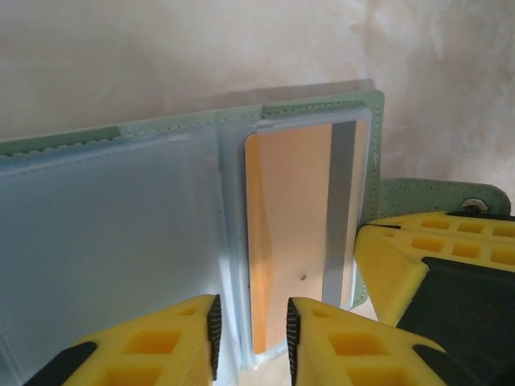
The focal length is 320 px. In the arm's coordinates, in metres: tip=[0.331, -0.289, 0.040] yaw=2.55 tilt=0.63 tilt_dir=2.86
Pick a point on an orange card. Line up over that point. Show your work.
Orange card: at (290, 241)
Where the gripper would land: (225, 284)
Gap right in the image ≈ 0.025 m
Gap up in the image ≈ 0.011 m
Image right, in the arm's axes = (cos(yaw), sin(yaw)) = (cos(2.55), sin(2.55)) = (-0.830, 0.558)
Image up, in the arm's axes = (-sin(yaw), cos(yaw)) = (-0.558, -0.830)
Move = gap right × image right + gap up × image up = 0.025 × (-0.830, 0.558) + 0.011 × (-0.558, -0.830) = (-0.027, 0.005) m
New position = tip + move = (0.331, -0.289) + (-0.027, 0.005) = (0.304, -0.284) m
Distance to move = √((-0.027)² + 0.005²) = 0.027 m
Lined up to begin with (within 0.02 m)? 0.027 ≥ 0.02, so no
